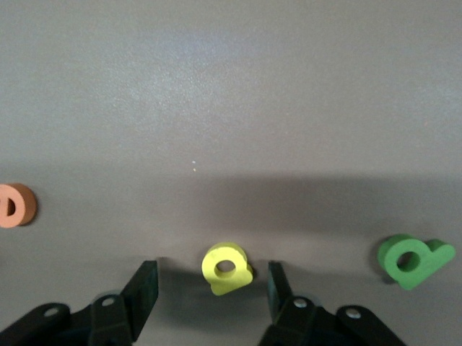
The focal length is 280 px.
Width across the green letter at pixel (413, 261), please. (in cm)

Just about 3.0 cm.

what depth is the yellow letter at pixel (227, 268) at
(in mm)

155 mm from the camera.

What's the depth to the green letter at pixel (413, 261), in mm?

About 144 mm from the camera.

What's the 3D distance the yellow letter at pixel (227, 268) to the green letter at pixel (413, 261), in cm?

Approximately 9.8 cm.

